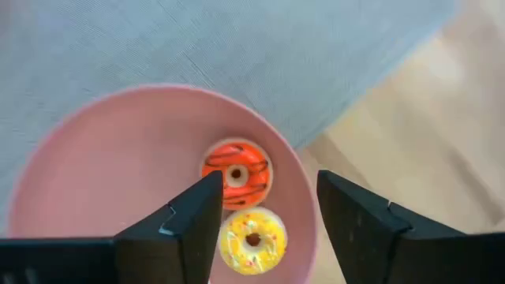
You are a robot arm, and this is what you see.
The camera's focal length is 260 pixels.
Say whether the orange dark-striped donut at pixel x=235, y=173 is left of the gripper. (Y/N)
Y.
